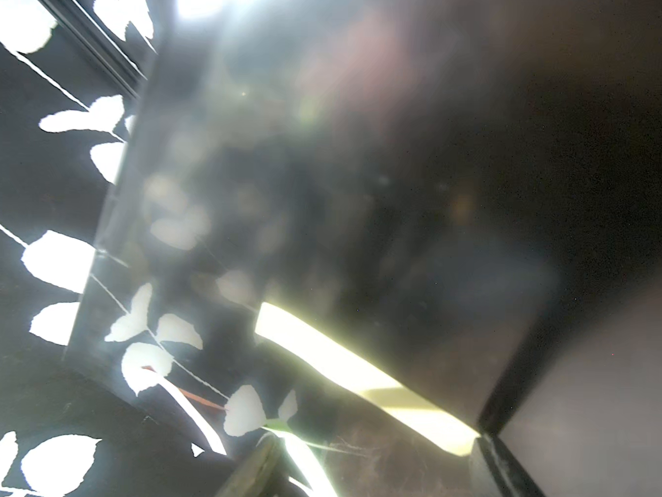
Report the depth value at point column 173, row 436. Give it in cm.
I'd estimate 59.5 cm.
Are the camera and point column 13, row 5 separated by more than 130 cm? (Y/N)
N.
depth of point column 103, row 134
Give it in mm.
The depth is 613 mm.
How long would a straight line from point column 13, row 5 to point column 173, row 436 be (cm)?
Close to 66.3 cm.
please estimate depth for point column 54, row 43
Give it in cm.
Maybe 58.7 cm.
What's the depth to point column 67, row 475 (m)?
About 0.521 m from the camera.
